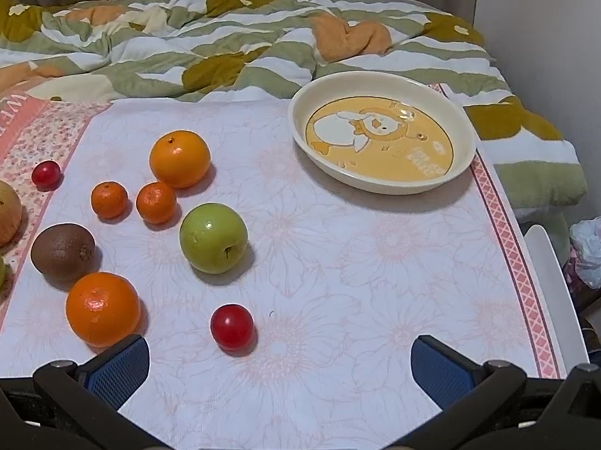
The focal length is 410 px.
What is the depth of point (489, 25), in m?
1.122
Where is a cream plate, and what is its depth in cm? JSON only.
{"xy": [386, 134], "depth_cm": 43.5}
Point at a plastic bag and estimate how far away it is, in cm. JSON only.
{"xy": [600, 241], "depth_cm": 66.5}
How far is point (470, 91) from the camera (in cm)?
81.7
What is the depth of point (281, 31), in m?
0.948
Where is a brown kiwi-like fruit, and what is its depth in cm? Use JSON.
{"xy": [64, 248], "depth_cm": 31.0}
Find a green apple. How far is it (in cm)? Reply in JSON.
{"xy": [214, 231], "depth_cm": 30.5}
